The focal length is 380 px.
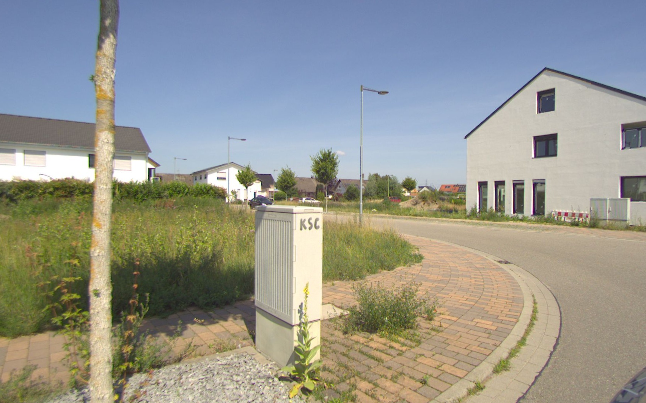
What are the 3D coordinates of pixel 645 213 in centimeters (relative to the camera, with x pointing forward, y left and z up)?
(1951, -1704, -59)

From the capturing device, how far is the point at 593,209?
18.0 metres

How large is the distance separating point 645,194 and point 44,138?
4639 cm

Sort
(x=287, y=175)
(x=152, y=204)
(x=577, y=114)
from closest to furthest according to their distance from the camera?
(x=577, y=114)
(x=152, y=204)
(x=287, y=175)

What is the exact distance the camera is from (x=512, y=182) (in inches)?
1021

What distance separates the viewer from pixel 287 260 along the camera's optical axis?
299 inches

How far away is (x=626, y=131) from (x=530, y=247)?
45.7 ft

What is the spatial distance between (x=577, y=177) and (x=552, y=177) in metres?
1.48

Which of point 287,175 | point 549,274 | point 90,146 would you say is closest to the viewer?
point 549,274

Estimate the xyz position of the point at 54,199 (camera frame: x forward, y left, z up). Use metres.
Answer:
(23.86, 16.71, 0.12)

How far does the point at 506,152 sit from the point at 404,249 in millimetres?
19894

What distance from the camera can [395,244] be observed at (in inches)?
396

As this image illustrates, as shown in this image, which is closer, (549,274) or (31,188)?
(549,274)

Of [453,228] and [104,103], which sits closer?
[104,103]

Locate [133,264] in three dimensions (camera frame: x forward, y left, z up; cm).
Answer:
(621, 309, -100)

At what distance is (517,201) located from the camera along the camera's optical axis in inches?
1019

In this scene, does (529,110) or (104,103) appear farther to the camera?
(529,110)

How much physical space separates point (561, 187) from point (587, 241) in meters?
11.5

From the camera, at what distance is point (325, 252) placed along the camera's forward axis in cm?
833

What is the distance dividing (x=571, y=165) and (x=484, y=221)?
6811 mm

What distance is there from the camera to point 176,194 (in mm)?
29944

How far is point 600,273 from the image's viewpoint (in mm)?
8083

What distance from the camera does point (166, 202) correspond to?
87.6 ft
